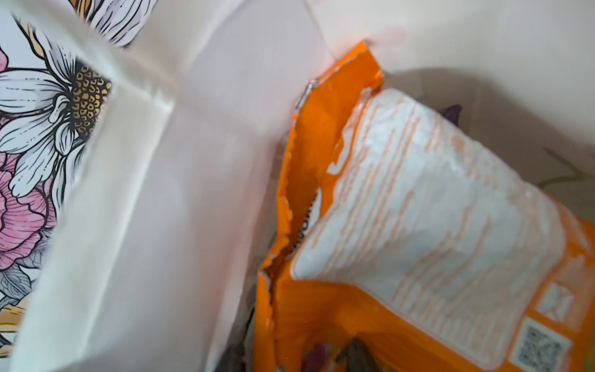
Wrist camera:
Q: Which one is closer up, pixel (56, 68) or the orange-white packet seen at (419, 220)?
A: the orange-white packet seen at (419, 220)
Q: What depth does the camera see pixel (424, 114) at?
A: 83 mm
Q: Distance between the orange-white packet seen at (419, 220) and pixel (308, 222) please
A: 28 mm
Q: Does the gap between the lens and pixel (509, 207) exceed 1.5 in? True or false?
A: true
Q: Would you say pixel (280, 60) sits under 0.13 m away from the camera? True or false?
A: true
